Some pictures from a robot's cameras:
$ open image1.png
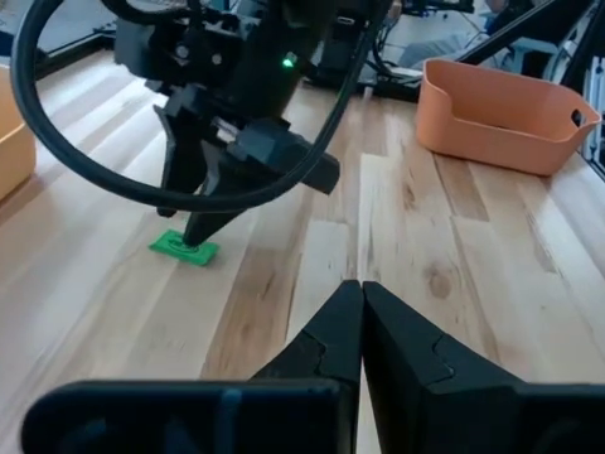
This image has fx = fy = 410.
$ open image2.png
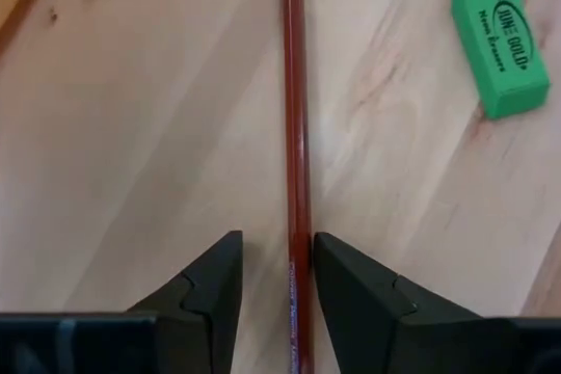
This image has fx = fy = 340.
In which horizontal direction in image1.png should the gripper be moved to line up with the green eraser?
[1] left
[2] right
1
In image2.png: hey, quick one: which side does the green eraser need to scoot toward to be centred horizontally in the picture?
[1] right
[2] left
2
